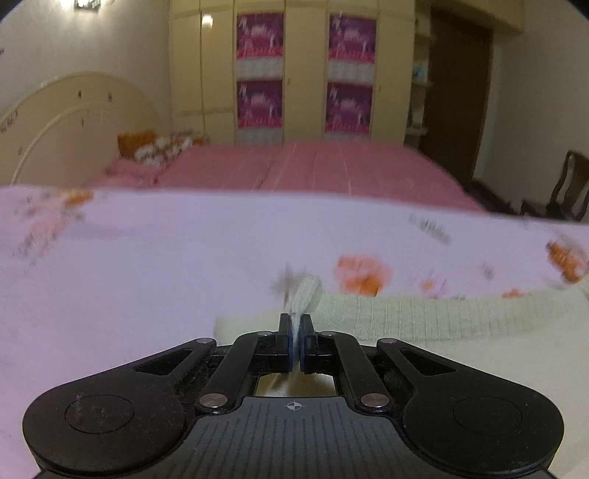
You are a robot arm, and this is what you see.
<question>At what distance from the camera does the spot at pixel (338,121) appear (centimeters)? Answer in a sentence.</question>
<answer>The spot at pixel (338,121) is at a depth of 213 cm.</answer>
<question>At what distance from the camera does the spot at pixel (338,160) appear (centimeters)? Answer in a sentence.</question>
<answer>The spot at pixel (338,160) is at a depth of 135 cm.</answer>
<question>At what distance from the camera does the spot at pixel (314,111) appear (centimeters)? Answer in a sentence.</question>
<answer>The spot at pixel (314,111) is at a depth of 208 cm.</answer>
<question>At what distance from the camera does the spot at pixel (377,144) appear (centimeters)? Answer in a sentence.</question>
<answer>The spot at pixel (377,144) is at a depth of 173 cm.</answer>
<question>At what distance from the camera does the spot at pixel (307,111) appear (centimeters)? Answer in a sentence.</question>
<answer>The spot at pixel (307,111) is at a depth of 208 cm.</answer>
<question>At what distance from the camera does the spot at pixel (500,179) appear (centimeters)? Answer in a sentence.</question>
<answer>The spot at pixel (500,179) is at a depth of 237 cm.</answer>
